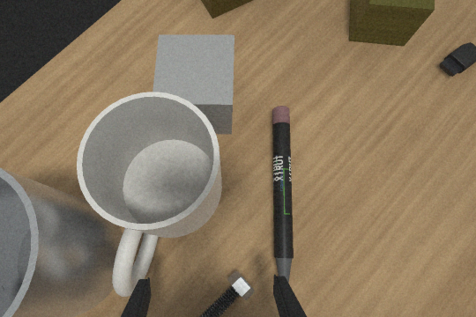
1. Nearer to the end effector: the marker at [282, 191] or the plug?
The marker.
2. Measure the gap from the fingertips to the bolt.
Approx. 5.6 centimeters.
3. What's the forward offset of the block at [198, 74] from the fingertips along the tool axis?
Approx. 8.4 centimeters.
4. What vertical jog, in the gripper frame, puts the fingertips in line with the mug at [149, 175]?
2.4 centimeters up.
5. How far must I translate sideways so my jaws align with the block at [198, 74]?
0.8 centimeters left.
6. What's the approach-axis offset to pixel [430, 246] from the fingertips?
Approx. 5.7 centimeters.
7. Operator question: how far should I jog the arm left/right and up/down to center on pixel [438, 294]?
15.1 centimeters right, 4.1 centimeters down.
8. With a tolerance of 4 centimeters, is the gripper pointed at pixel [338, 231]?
No.
